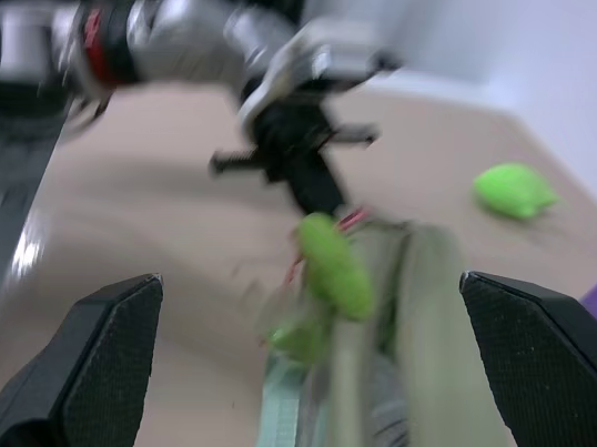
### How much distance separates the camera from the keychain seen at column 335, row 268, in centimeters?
approx. 20.3 centimetres

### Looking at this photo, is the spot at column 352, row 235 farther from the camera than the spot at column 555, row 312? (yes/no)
yes

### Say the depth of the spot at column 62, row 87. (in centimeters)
approx. 32.4 centimetres

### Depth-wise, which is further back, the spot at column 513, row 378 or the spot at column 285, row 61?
the spot at column 285, row 61

